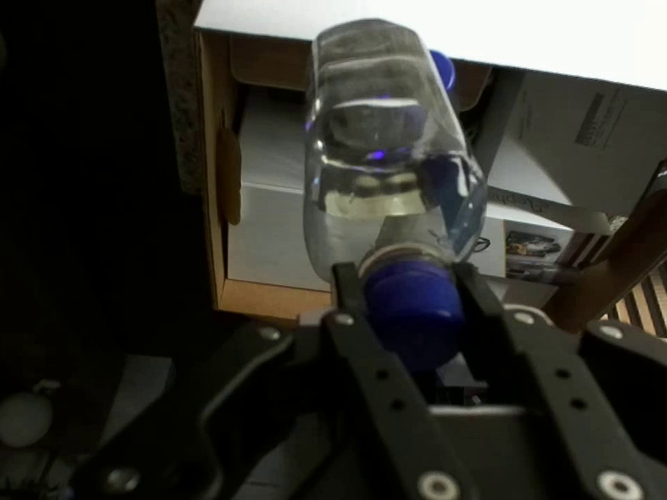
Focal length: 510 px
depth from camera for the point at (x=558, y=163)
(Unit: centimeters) around 42.7 centimeters
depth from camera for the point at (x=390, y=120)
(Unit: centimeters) around 18.3 centimeters
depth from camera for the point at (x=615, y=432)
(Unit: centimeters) around 8.3 centimeters
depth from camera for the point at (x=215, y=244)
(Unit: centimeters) around 46.5 centimeters
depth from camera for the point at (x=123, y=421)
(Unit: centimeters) around 299.0 centimeters
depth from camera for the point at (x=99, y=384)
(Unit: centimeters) around 274.2 centimeters
